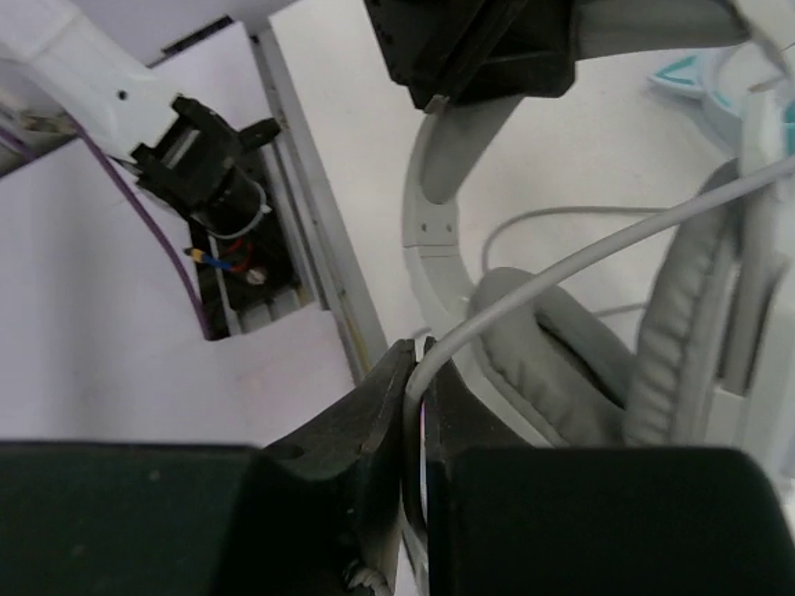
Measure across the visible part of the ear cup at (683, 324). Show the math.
True span ≈ 2.2 cm
Opposite edges: (644, 317), (720, 331)
Span in pixels = sqrt((720 - 644)^2 + (331 - 317)^2) = 77 px
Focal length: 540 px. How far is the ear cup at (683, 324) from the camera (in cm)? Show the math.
Distance = focal length * true span / span in pixels = 540 * 2.2 / 77 = 15.4 cm
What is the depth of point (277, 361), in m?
0.47
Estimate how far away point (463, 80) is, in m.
0.19
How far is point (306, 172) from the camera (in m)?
0.56
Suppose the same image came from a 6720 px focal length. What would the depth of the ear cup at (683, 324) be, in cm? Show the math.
Distance = focal length * true span / span in pixels = 6720 * 2.2 / 77 = 192.0 cm
